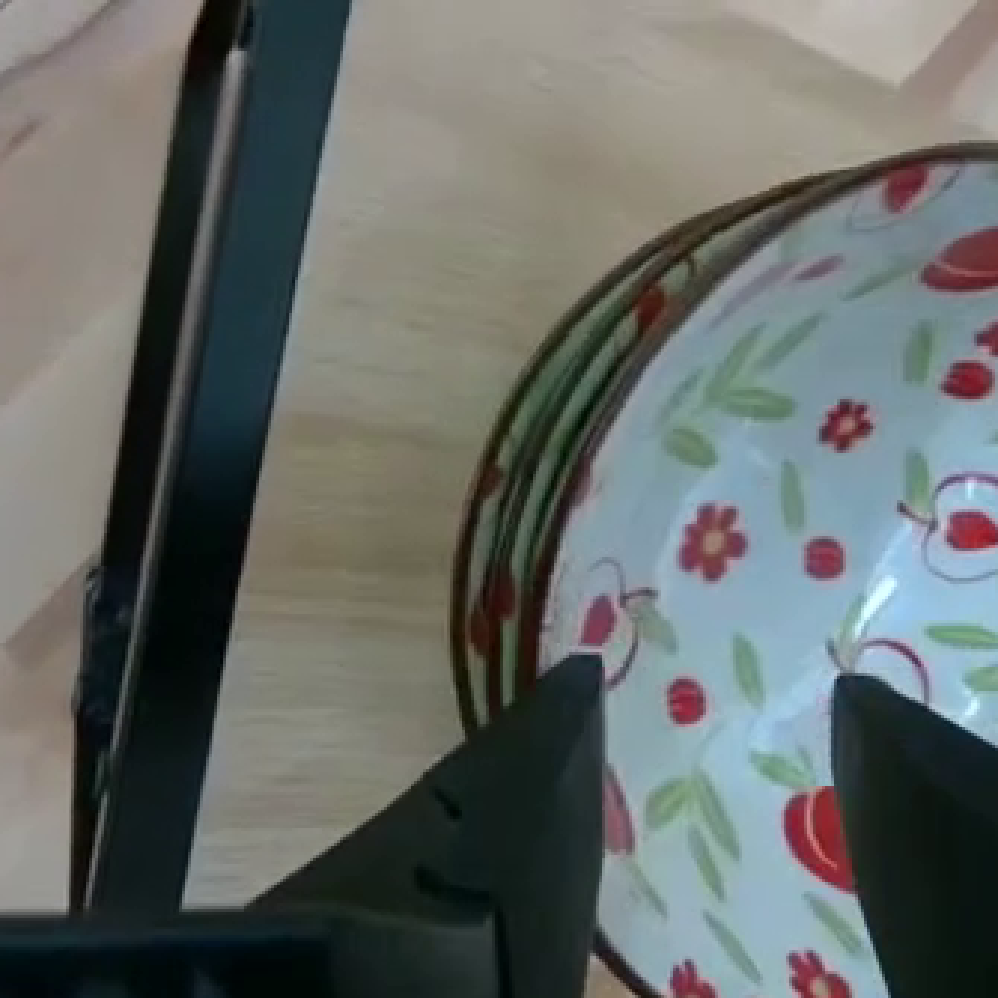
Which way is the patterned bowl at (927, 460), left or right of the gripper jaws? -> right
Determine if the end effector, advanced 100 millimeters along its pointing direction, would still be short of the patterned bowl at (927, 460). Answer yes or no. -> no
